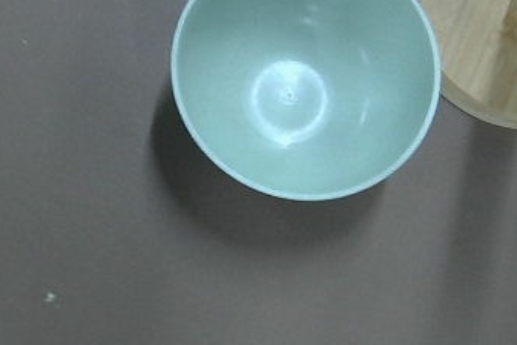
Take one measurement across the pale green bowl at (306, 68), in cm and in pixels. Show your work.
Physical span ≈ 13.3 cm
Edge pixels: (172, 70), (439, 70)
Span in the image = 439 - 172 = 267 px
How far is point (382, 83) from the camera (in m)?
0.382
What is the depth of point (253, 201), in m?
0.400
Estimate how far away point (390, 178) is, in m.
0.403
